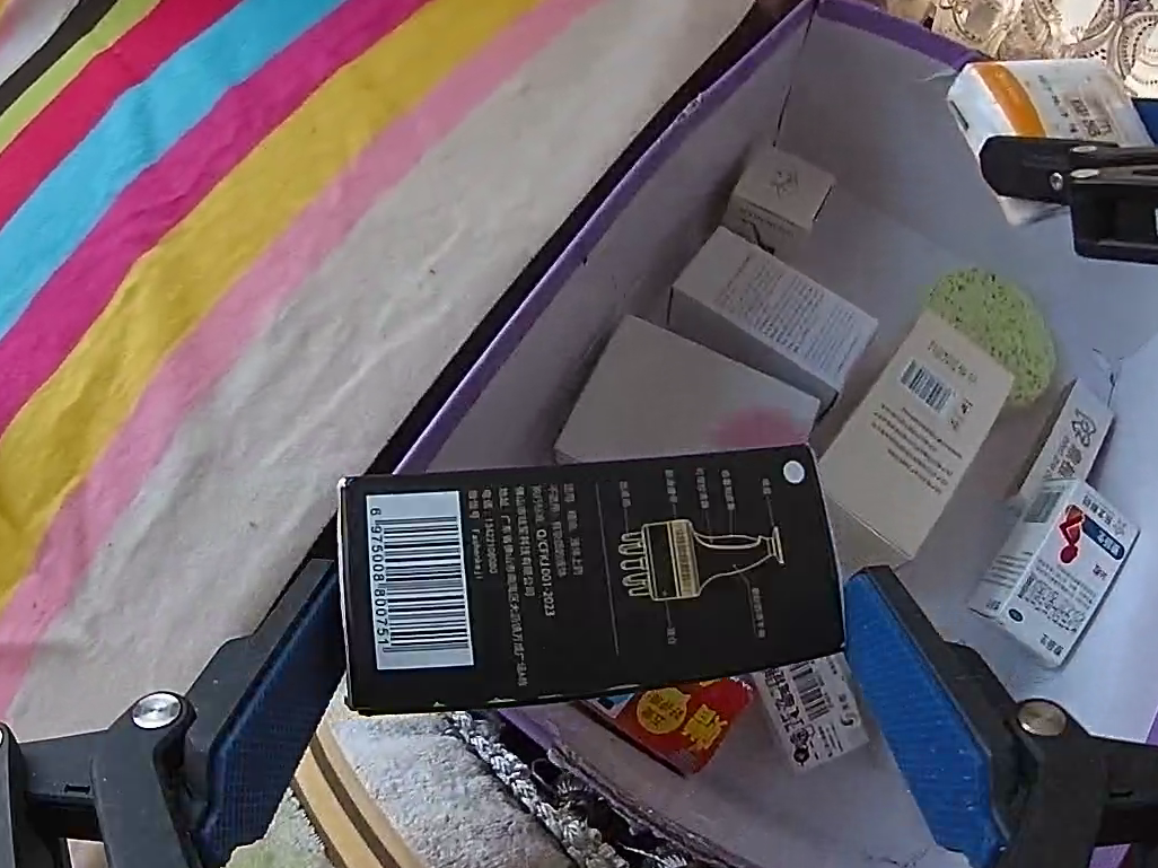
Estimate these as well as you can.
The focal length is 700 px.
the black box seen at (543, 584) aperture needed:
3.7 cm
